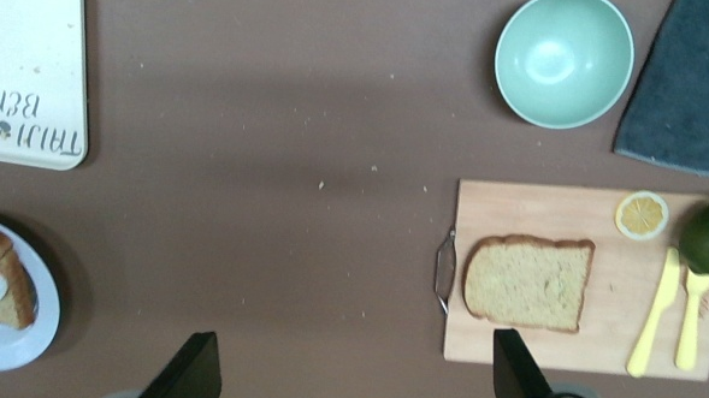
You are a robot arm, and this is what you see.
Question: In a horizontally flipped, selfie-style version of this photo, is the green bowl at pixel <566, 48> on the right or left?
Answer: Left

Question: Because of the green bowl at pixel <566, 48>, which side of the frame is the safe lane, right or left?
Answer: Left

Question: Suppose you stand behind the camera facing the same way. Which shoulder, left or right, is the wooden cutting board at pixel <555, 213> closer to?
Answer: Right

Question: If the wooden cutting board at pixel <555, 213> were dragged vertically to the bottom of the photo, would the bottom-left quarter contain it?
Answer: No

